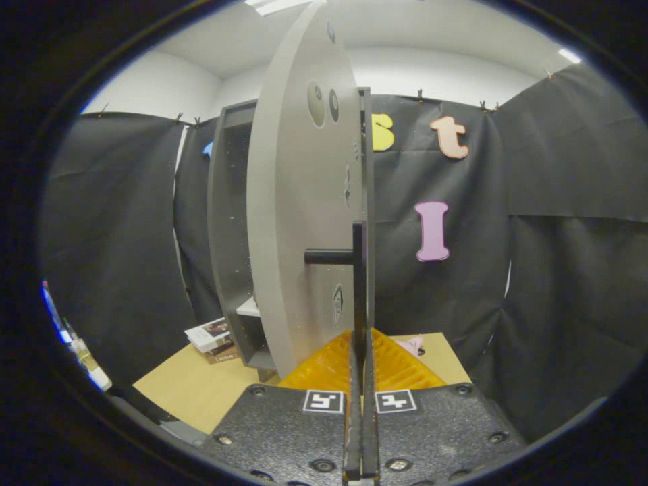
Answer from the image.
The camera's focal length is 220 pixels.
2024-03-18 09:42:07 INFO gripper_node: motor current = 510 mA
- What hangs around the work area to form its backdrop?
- Black fabric curtains hang around the work area.
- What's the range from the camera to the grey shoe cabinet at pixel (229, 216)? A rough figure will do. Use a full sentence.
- The depth at the grey shoe cabinet at pixel (229, 216) is 568 mm.
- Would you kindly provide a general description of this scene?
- A wide-angle camera looks past a black gripper towards a tall grey cabinet whose door is standing open. The cabinet is at a light tan table, with a few other items resting nearby. Dark drapes surround the area, and colourful letters are attached to them.
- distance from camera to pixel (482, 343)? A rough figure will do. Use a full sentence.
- The camera is separated from pixel (482, 343) by 870 mm.
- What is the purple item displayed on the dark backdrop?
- A letter I cut-out
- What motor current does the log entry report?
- The log entry reports a motor current of 510 mA.
